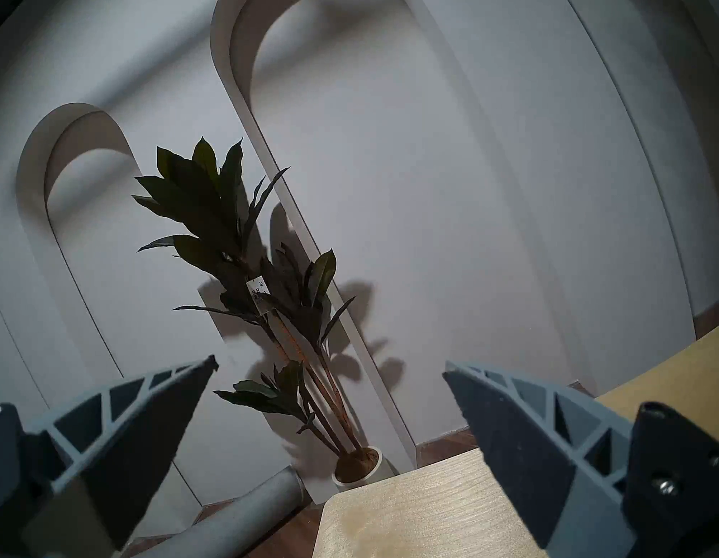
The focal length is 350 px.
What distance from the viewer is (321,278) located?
1.26 meters

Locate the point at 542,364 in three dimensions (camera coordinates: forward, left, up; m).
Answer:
(1.515, -0.808, -0.373)

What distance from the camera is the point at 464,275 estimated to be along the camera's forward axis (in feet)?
4.86

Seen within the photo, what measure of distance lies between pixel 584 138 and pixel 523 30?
1.457 feet

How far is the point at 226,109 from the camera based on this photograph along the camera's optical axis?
1.25 metres

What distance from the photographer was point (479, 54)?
45.34 inches

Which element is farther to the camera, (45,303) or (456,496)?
(45,303)

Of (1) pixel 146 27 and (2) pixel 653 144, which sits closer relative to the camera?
(1) pixel 146 27

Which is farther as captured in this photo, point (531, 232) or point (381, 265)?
point (381, 265)

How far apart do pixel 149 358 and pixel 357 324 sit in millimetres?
1112

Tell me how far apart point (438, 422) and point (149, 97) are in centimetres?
190.6

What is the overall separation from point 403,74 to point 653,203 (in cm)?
108.8

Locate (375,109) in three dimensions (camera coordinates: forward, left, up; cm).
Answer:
(138.9, -7.0, 69.4)

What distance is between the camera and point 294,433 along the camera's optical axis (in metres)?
1.48

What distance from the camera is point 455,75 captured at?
124.5 centimetres

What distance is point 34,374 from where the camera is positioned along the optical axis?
1605mm

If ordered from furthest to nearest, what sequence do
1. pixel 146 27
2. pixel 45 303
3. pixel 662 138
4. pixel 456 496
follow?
pixel 45 303 → pixel 662 138 → pixel 146 27 → pixel 456 496

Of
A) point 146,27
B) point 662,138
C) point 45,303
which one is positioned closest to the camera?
point 146,27

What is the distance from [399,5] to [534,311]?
54.88 inches

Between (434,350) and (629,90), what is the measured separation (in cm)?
139.5

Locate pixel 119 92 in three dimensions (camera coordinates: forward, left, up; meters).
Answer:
(1.274, 1.018, 0.794)

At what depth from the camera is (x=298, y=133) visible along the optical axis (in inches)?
56.59

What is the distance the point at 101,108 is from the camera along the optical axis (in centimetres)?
129.2
